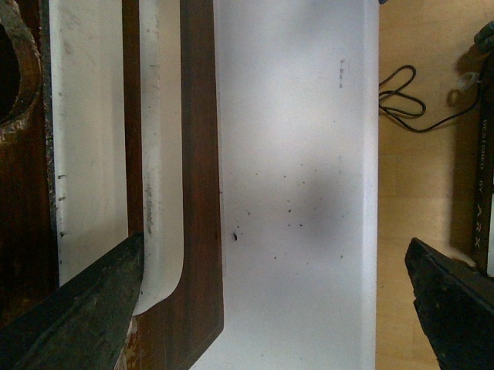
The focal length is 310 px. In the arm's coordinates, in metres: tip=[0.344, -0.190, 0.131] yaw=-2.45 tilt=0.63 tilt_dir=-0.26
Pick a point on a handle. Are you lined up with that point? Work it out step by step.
Handle: pixel (158, 153)
Going straight down, the gripper lands at: (330, 212)
Gap right in the image ≈ -0.032 m
Gap up in the image ≈ 0.028 m
Image right, in the arm's axes = (cos(yaw), sin(yaw)) = (cos(-2.45), sin(-2.45)) = (-0.770, -0.638)
Image up, in the arm's axes = (-sin(yaw), cos(yaw)) = (0.638, -0.770)
Move = gap right × image right + gap up × image up = -0.032 × (-0.770, -0.638) + 0.028 × (0.638, -0.770) = (0.043, -0.001) m
New position = tip + move = (0.344, -0.190) + (0.043, -0.001) = (0.387, -0.191) m
Length of the move = √(0.043² + (-0.001)²) = 0.043 m
Lined up (within 0.02 m)? 0.043 ≥ 0.02, so no
